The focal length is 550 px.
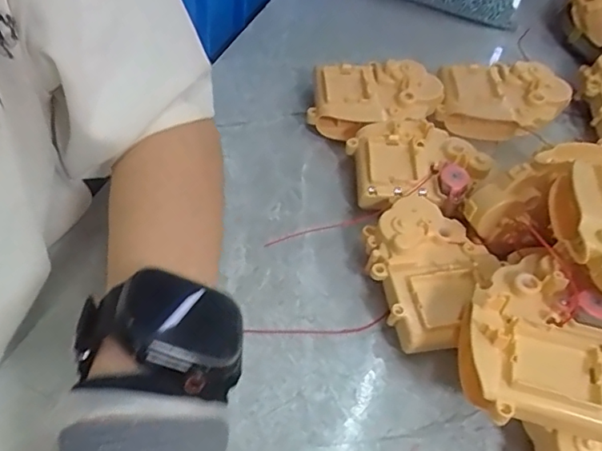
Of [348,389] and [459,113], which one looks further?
[459,113]

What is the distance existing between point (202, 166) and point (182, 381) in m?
0.135

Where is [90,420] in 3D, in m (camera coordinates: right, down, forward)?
(-0.070, 0.065, 0.180)

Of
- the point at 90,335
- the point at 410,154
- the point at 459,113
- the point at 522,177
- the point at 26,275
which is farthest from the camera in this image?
the point at 459,113

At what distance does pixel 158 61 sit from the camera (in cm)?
29.0

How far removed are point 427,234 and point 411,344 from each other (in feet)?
0.233

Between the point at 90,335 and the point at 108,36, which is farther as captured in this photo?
the point at 108,36

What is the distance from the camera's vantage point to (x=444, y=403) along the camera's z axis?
0.319 m

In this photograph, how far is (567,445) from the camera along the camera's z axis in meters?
0.272

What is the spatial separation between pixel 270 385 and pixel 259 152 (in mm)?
188

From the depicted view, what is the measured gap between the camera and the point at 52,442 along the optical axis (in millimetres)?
279

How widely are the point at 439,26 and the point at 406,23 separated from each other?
32 mm

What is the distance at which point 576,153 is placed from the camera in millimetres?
352

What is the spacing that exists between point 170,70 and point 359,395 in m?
0.208

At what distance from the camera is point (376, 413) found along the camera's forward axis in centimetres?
30.9

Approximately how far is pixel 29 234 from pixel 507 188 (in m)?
0.271

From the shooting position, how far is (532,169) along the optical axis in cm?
34.5

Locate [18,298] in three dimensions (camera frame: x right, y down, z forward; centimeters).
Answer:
(-14.3, 3.7, 27.2)

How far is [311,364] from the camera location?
32.3cm

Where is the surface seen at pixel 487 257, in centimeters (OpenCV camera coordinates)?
(11.4, 2.0, 34.7)

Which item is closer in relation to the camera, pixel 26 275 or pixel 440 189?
pixel 26 275

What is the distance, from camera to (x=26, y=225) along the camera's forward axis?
10.45 inches

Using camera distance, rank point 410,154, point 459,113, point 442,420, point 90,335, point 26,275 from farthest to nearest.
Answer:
point 459,113, point 410,154, point 442,420, point 26,275, point 90,335
